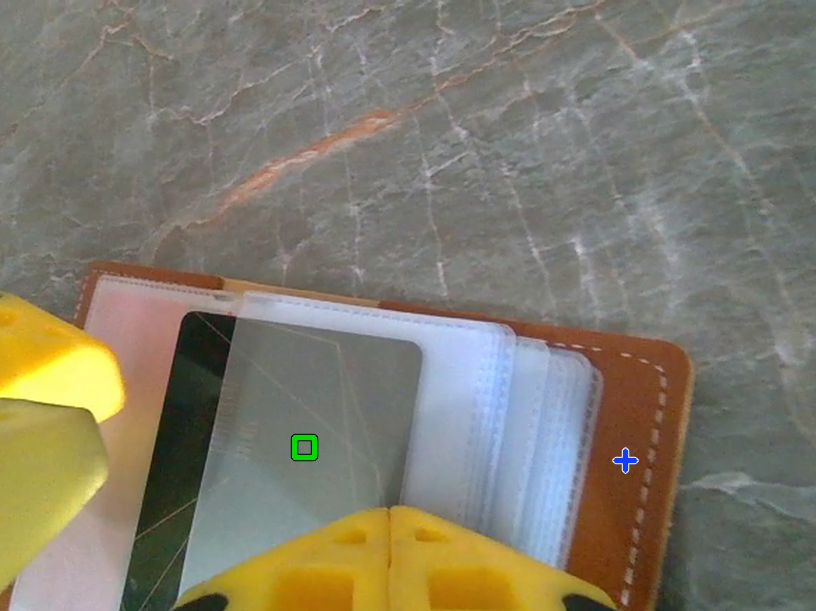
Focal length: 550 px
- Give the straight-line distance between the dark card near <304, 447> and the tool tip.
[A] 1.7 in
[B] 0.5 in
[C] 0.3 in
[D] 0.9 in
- D
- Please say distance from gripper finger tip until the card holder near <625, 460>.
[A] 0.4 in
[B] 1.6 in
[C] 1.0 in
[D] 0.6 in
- B
